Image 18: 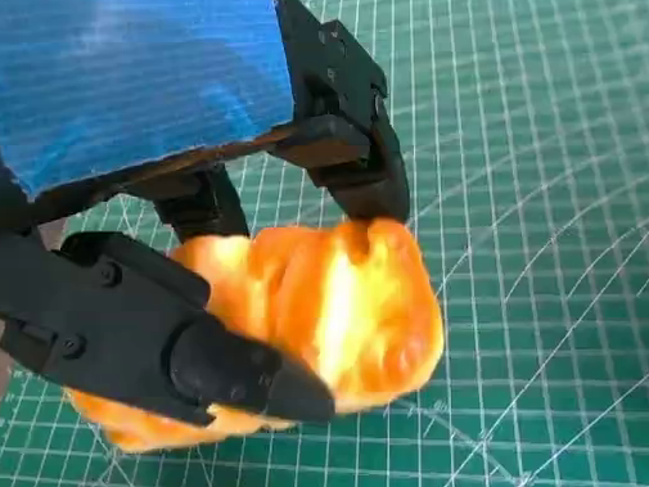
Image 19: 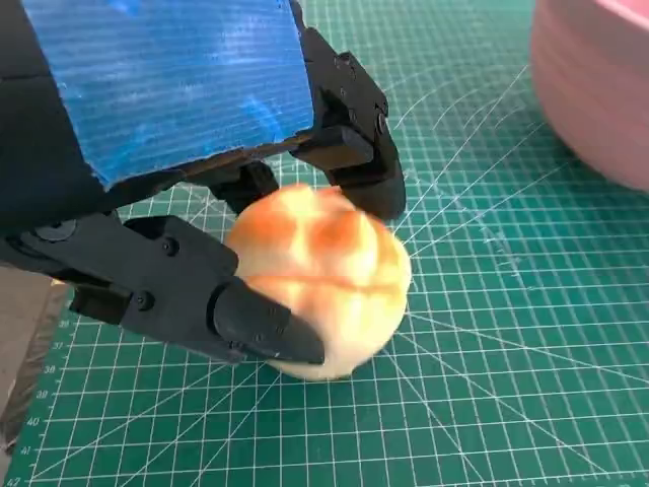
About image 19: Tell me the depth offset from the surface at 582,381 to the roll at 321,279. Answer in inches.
-1.6 inches
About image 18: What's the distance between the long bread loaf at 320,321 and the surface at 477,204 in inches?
4.1 inches
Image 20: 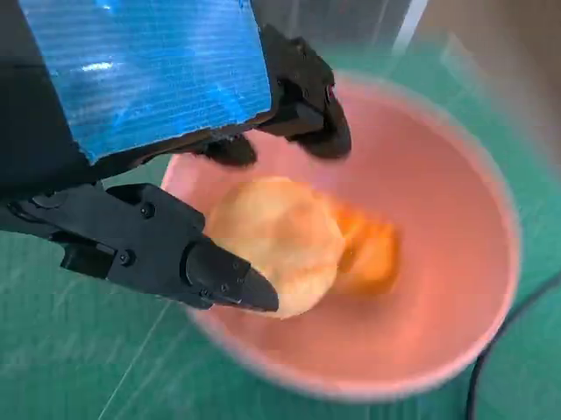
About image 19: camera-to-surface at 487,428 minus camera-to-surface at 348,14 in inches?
-7.2 inches
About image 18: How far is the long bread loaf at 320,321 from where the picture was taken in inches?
5.1 inches
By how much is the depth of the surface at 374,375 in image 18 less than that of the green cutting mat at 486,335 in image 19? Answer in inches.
1.9 inches
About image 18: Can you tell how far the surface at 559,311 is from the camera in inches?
6.8 inches
